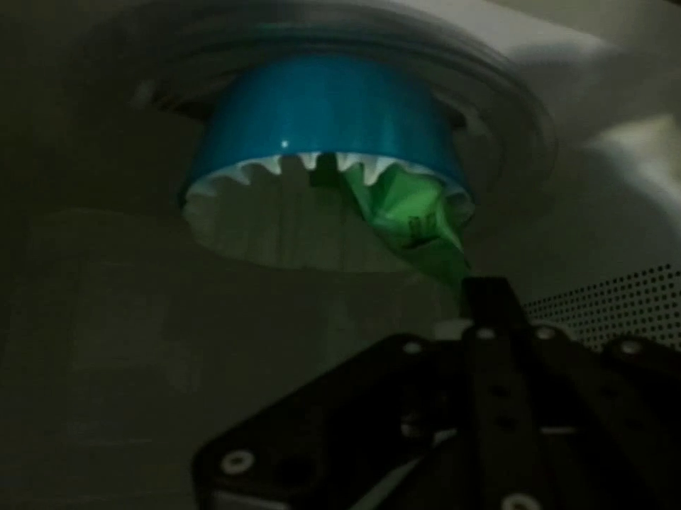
From where this photo was taken, how far away is the crumpled green wrapper at x=409, y=213, in cm? Format: JSON
Answer: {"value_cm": 18.1}
How far is the crumpled green wrapper at x=409, y=213 to the blue bowl at x=331, y=106, in cm? Format: JSON
Answer: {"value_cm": 4.5}
What's the distance from my viewpoint to the blue bowl at x=331, y=106, in cm? Format: JSON
Answer: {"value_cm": 17.9}
Depth to point x=371, y=68, please. Report lengths in cm. Format: JSON
Answer: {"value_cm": 19.3}
Could you estimate how far point x=504, y=213 is from the camera, in cm? Format: JSON
Answer: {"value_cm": 32.6}
Point x=663, y=371 is how far from the camera, in cm? Format: JSON
Answer: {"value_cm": 10.5}
